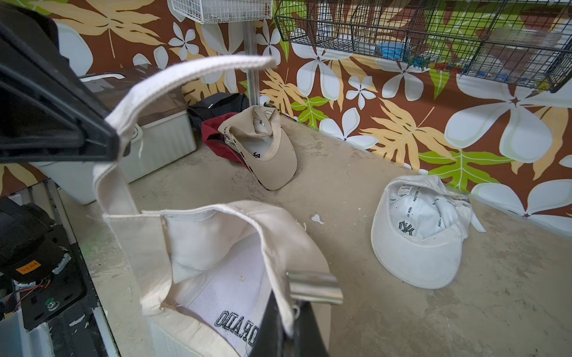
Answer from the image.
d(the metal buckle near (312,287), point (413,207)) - 0.497 metres.
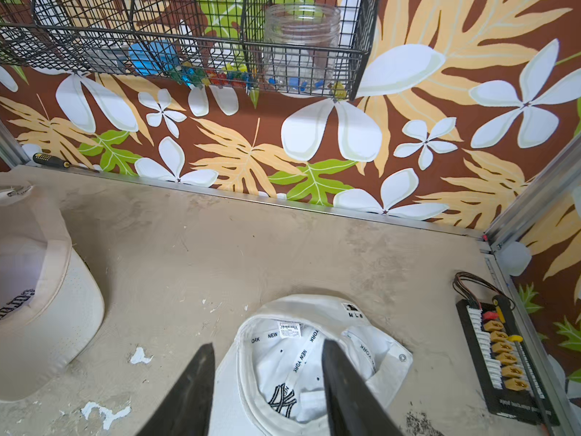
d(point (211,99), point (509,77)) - 0.461 metres.
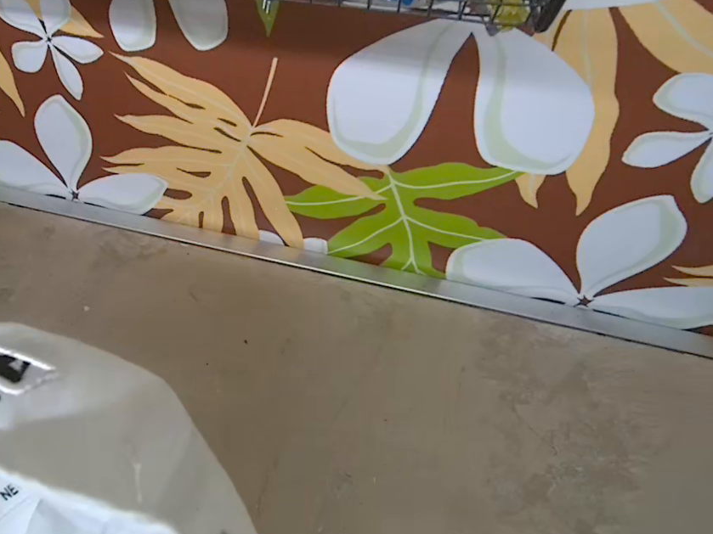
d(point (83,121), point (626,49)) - 0.428 metres.
